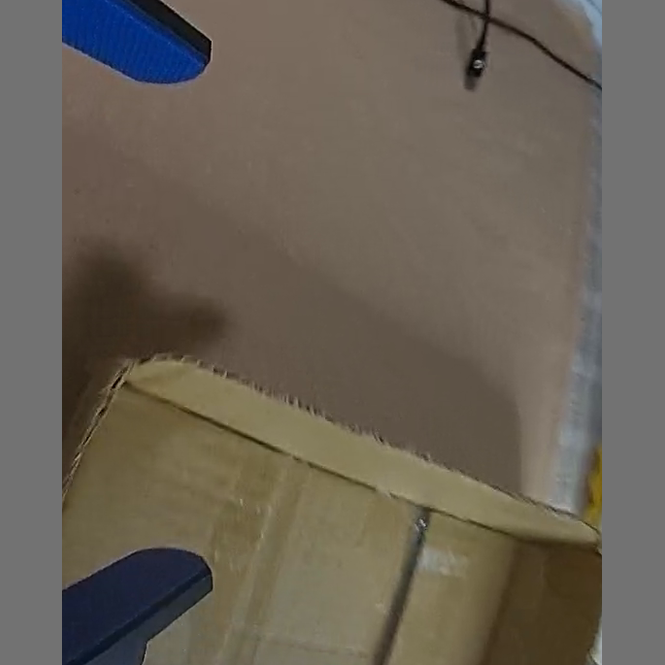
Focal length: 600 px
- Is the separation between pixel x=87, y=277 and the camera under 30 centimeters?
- yes
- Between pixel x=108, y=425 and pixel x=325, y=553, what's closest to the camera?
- pixel x=108, y=425
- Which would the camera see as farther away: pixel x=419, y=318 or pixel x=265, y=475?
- pixel x=419, y=318
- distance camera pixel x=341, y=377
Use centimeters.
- around 26.4 centimeters
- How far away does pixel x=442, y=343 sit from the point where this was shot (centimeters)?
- around 29.9 centimeters
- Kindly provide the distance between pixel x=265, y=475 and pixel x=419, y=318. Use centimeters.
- around 11.1 centimeters
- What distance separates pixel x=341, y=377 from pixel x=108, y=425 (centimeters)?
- around 10.6 centimeters
